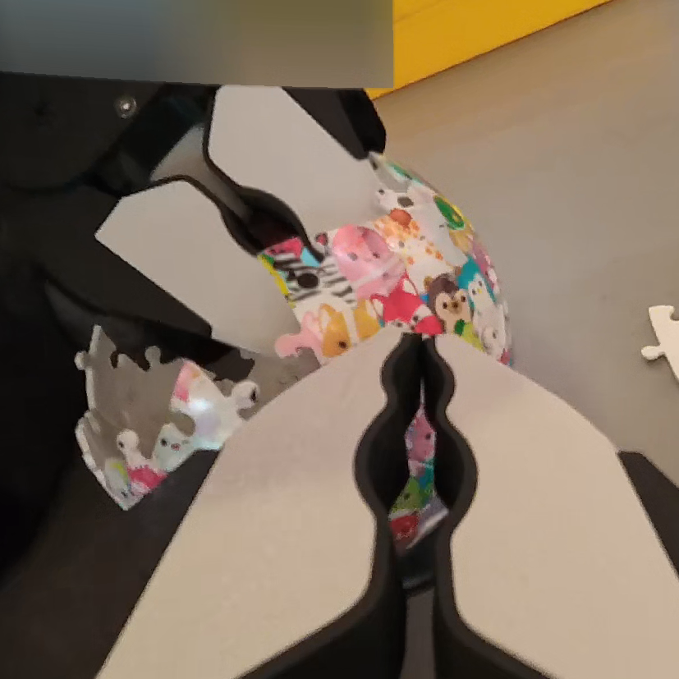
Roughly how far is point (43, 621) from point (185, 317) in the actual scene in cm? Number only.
10.9
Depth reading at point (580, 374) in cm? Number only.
23.2
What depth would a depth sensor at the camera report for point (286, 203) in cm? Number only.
17.6
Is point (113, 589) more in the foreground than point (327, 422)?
yes
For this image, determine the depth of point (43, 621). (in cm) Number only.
7.2
